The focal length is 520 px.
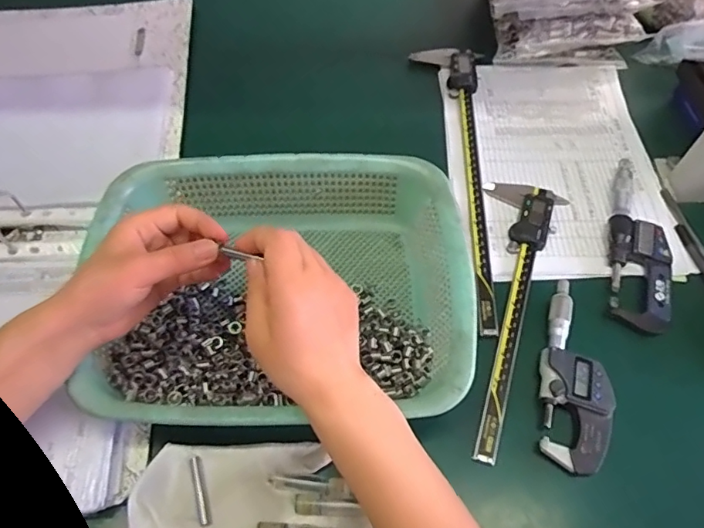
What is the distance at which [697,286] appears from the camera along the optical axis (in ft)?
1.599

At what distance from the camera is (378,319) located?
0.453 meters

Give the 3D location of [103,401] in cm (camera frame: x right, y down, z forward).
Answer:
(-17.4, 9.6, 36.1)

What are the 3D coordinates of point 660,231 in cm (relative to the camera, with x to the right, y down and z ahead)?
(29.4, -3.1, 49.1)

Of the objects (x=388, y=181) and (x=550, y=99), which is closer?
(x=388, y=181)

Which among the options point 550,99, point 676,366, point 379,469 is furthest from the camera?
point 550,99

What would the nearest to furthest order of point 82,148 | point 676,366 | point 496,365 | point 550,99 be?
point 496,365, point 676,366, point 82,148, point 550,99

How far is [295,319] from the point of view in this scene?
1.063 feet

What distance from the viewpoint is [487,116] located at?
59.5cm

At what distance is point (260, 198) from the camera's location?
0.476 m

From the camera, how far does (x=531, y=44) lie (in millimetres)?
596

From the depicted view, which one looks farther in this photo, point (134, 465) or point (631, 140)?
point (631, 140)

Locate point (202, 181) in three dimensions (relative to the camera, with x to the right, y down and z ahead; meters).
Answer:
(-0.132, -0.073, 0.455)

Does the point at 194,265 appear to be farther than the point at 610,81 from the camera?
No

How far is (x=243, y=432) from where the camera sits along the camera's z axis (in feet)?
1.331

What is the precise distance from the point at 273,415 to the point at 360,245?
19.6 cm

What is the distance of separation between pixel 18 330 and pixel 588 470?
0.412 metres

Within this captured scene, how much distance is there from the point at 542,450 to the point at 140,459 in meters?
0.312

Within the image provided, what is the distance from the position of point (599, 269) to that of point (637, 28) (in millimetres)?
312

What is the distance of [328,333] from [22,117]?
48.3 centimetres

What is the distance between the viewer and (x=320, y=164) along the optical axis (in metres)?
0.448

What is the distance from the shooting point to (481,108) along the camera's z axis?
1.975 feet

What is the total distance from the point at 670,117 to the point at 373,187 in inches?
15.78
